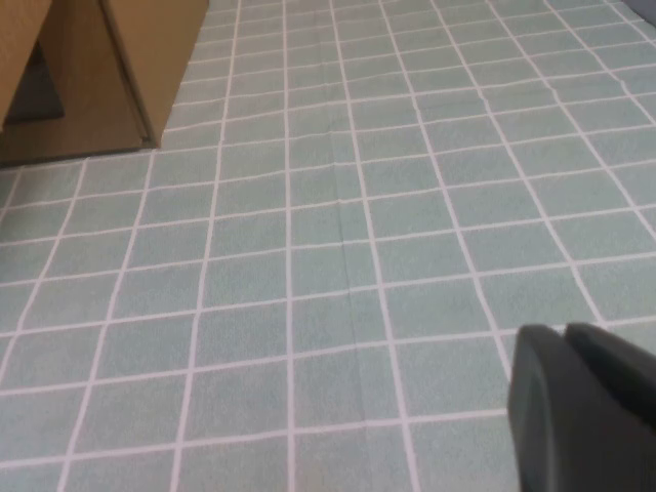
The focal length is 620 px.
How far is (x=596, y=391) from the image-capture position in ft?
0.253

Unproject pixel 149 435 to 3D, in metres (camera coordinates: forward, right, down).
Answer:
(0.257, -0.070, 0.075)

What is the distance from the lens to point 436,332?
0.909 ft

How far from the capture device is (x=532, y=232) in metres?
0.319

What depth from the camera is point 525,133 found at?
388 millimetres

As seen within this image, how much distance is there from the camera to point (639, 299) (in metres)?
0.277

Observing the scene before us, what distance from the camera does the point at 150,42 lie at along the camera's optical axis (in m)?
0.433

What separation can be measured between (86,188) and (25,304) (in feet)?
0.338

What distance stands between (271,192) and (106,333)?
128mm

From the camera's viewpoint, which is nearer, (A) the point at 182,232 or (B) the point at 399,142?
(A) the point at 182,232

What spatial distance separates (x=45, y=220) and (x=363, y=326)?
8.58 inches

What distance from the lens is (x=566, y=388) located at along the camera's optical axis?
3.05 inches

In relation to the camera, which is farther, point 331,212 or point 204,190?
point 204,190

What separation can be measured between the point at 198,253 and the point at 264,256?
3.9 cm

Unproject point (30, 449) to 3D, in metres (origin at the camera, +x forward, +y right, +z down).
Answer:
(0.260, -0.120, 0.082)

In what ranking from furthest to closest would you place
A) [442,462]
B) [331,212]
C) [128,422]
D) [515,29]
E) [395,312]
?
[515,29]
[331,212]
[395,312]
[128,422]
[442,462]

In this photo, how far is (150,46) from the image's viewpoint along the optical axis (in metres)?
0.432

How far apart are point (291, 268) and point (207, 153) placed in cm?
13.7

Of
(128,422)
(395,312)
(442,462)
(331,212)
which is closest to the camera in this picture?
(442,462)

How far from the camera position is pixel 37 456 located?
0.843ft

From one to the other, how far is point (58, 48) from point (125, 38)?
40mm

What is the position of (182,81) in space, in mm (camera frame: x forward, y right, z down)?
(506, -111, -140)

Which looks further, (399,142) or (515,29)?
(515,29)
